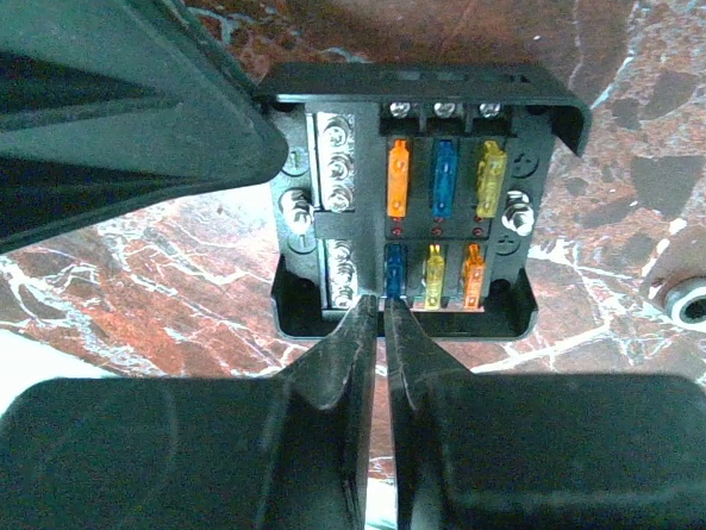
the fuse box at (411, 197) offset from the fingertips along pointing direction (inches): 0.6
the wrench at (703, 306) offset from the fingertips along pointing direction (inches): 0.8
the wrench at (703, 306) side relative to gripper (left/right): right
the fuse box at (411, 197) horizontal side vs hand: right
